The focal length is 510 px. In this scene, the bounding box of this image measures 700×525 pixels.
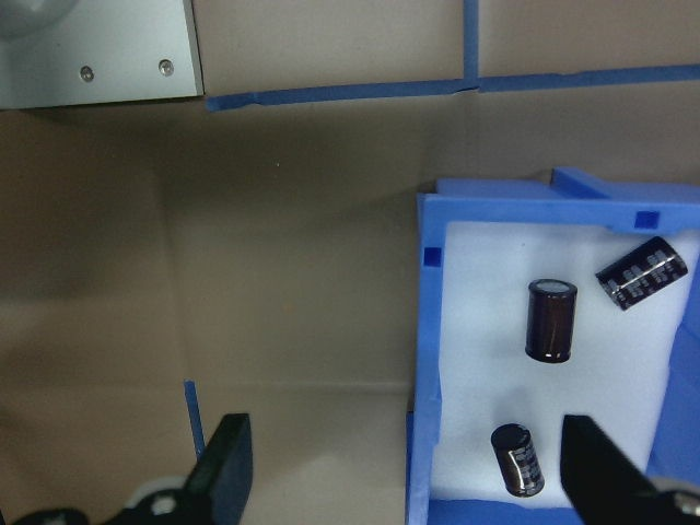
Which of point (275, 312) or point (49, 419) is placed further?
point (49, 419)

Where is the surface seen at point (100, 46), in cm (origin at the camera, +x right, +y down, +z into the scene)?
(-17.5, -14.9, 34.8)

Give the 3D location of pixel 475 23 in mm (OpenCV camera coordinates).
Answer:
(79, -157, 332)

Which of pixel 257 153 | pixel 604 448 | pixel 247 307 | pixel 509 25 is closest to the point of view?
pixel 604 448

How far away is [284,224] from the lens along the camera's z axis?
0.388 metres

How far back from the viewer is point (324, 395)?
0.429 meters

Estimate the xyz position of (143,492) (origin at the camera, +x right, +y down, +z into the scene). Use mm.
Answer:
(-201, 220, 483)

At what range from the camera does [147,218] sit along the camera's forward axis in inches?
15.72

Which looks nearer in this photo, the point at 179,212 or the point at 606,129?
the point at 606,129

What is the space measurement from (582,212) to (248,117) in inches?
9.39

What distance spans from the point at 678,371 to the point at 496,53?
0.257m

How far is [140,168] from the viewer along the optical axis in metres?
0.387

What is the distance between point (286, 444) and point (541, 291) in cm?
26.0

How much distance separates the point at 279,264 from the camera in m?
0.398

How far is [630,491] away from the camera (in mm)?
104

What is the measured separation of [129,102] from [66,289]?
0.170 meters

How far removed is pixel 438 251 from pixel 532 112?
0.160 meters

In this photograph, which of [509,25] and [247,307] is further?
[247,307]

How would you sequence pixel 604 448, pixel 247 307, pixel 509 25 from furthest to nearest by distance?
pixel 247 307 → pixel 509 25 → pixel 604 448

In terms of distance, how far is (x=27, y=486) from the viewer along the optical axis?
50.0cm

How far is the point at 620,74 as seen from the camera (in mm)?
332

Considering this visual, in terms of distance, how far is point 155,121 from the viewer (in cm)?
37.4

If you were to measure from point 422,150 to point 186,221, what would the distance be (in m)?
0.190
